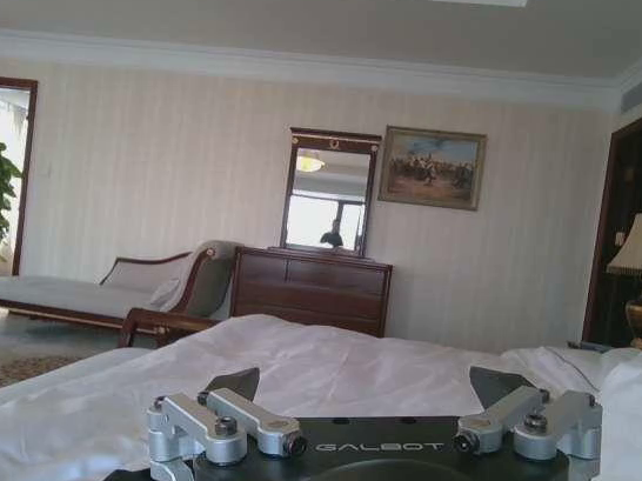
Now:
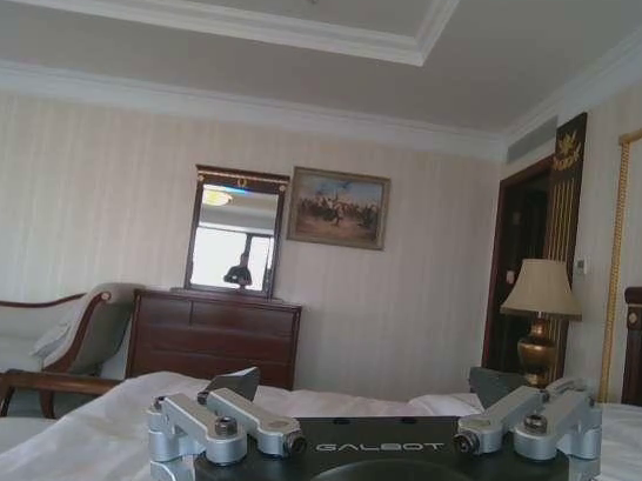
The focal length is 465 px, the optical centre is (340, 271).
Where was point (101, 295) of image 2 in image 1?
[206, 251]
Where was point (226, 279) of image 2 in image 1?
[319, 241]
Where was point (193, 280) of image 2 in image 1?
[288, 240]
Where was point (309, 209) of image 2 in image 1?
[401, 169]
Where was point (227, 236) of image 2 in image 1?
[320, 203]
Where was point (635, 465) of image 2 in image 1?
out of view
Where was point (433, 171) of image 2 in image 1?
[534, 125]
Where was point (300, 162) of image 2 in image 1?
[392, 122]
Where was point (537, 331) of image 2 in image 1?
out of view
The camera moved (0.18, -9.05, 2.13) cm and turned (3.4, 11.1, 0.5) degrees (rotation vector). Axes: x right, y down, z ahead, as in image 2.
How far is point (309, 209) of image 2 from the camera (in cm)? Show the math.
In image 1: (401, 169)
Lens distortion: small
Corrected for the turn = (401, 169) rotated by (-3.4, -11.1, -0.5) degrees = (310, 198)
Shift in y = 198 - 209 = -11 px
Pixels from centre = 198 - 271 = -73 px
Depth = (focal length · move down - pixels from centre · move ahead) / shift = (465 · (-9.05) - (-73) · 2.13) / (-11) = (-4208.25 - (-155.49)) / (-11) = -4052.76 / (-11) = 368.4 cm
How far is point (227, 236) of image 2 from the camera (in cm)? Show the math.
In image 1: (320, 203)
Lens distortion: small
Corrected for the turn = (320, 203) rotated by (-3.4, -11.1, -0.5) degrees = (228, 230)
Shift in y = 230 - 236 = -6 px, too small to triangulate
Depth ≈ 363.9 cm
